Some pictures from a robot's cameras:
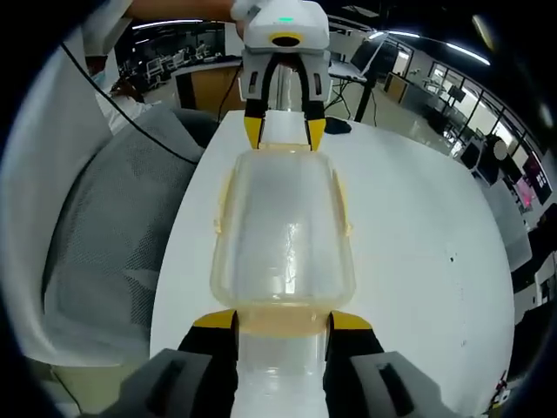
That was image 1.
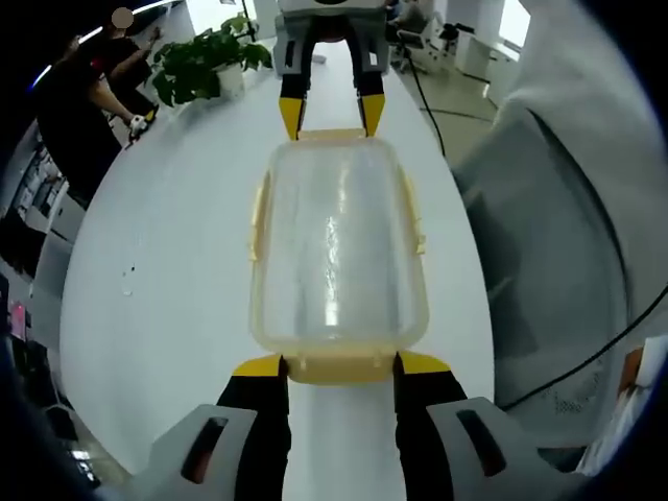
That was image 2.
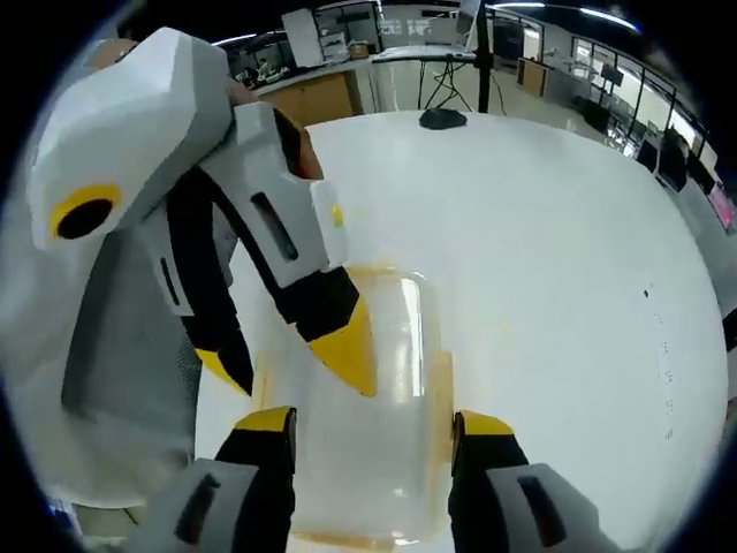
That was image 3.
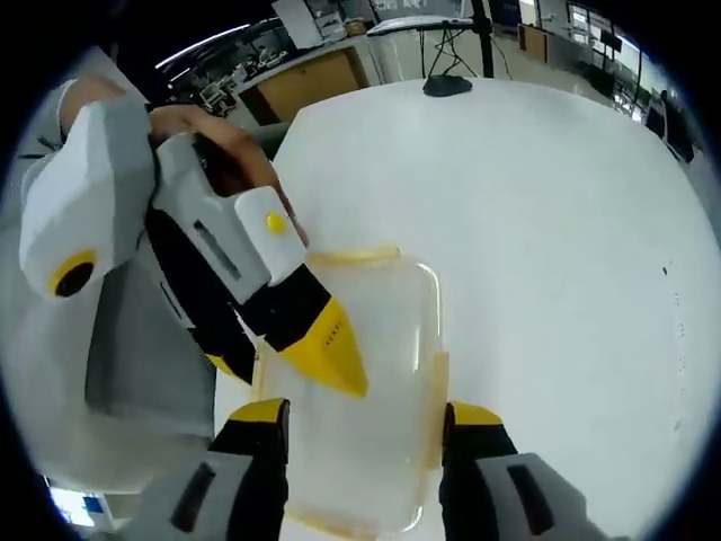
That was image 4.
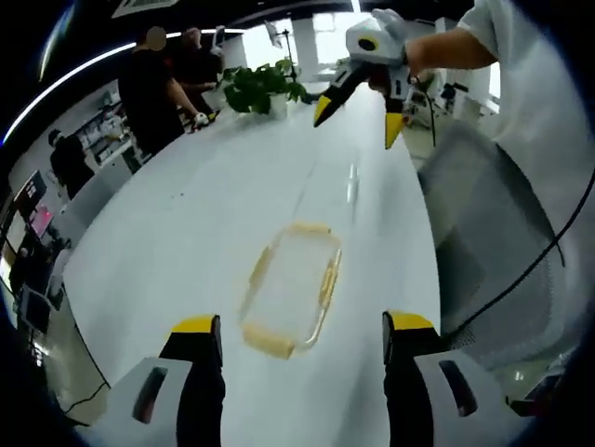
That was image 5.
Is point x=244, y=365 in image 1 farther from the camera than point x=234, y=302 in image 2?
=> No.
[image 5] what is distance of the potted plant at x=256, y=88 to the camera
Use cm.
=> 65.5 centimeters.
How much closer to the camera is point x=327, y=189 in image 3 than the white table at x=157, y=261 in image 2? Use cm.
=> 21.4 centimeters.
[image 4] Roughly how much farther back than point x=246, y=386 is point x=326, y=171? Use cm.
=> 8.5 centimeters.
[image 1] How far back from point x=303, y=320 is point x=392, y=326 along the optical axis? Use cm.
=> 10.8 centimeters.
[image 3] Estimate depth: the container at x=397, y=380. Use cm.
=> 19.3 centimeters.
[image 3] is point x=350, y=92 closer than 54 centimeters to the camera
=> No.
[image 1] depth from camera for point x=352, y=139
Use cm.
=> 46.2 centimeters.
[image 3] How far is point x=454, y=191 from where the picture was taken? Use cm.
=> 28.7 centimeters.
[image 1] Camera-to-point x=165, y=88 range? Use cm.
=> 269.7 centimeters.
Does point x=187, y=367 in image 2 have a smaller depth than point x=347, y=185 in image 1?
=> Yes.
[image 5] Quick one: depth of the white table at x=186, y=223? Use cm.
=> 38.5 centimeters.
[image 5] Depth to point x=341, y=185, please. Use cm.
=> 40.5 centimeters.
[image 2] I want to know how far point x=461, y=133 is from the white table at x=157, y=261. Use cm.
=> 222.3 centimeters.
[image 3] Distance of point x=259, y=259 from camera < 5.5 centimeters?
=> No.
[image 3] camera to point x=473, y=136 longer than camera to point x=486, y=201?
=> Yes.
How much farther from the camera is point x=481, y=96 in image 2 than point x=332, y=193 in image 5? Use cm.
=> 157.0 centimeters.
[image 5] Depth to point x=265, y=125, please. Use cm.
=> 75.0 centimeters.
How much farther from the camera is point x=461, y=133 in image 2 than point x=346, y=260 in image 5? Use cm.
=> 130.1 centimeters.
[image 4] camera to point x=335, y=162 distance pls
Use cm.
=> 30.7 centimeters.
